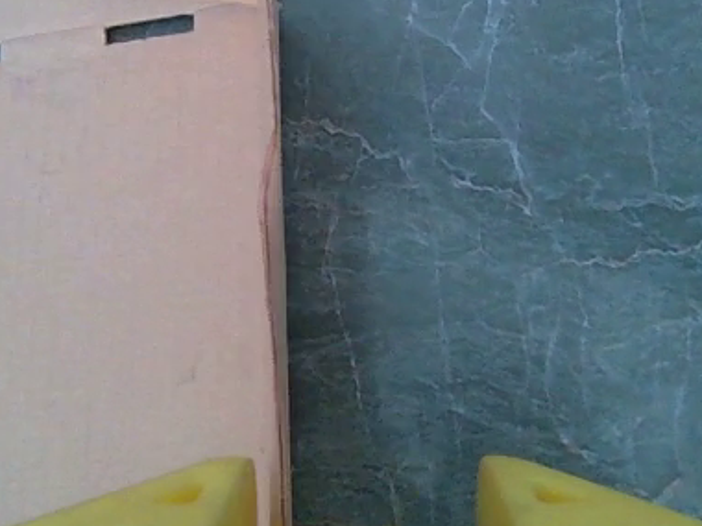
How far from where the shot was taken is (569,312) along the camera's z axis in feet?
0.413

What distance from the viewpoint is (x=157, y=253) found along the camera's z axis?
0.460 ft

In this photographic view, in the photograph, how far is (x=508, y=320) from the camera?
128mm

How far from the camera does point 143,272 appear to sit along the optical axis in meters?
0.140

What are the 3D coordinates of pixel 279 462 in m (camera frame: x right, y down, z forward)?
(-0.012, 0.035, 0.130)

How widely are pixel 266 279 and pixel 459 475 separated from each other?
0.161ft

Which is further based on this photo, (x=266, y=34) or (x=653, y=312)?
(x=266, y=34)

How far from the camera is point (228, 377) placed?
13.5 centimetres

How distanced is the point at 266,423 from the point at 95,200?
0.184 feet

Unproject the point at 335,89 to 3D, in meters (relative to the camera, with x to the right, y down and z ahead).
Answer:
(-0.003, -0.035, 0.142)

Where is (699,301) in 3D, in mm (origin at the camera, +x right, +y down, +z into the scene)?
(60, 7, 122)

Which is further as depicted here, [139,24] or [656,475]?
[139,24]

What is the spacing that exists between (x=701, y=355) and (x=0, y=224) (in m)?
0.134

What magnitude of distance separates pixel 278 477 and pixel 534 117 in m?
0.081

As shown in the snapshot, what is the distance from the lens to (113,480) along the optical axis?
0.135 m

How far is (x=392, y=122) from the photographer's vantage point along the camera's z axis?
0.455 feet

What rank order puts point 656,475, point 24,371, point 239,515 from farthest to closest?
point 24,371, point 656,475, point 239,515

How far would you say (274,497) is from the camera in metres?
0.129

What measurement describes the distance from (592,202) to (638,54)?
30 millimetres

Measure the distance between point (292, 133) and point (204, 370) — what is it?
48mm

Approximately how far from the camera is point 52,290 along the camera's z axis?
0.467ft

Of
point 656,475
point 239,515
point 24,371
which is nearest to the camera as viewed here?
point 239,515
